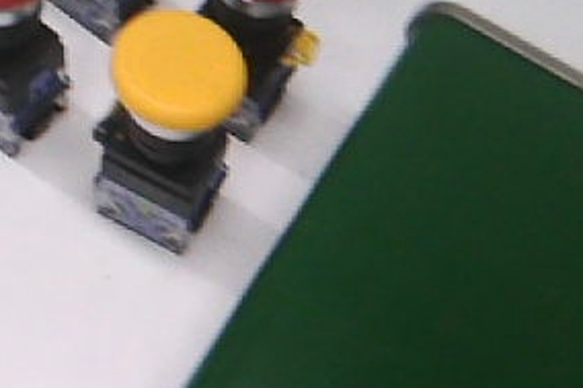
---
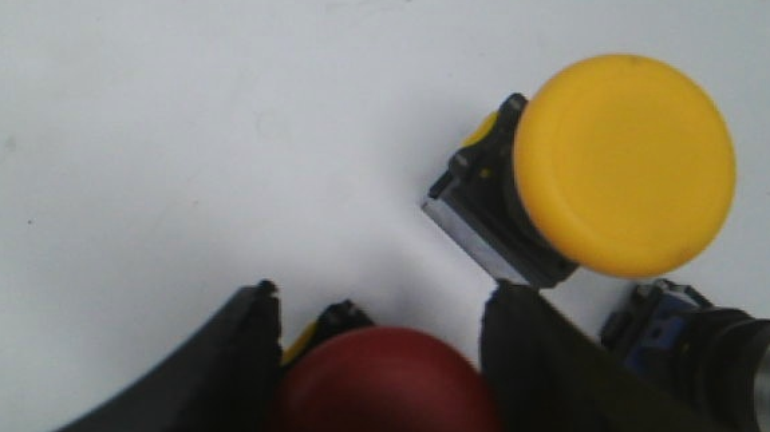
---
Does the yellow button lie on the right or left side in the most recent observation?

Right

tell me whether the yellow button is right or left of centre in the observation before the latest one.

Left

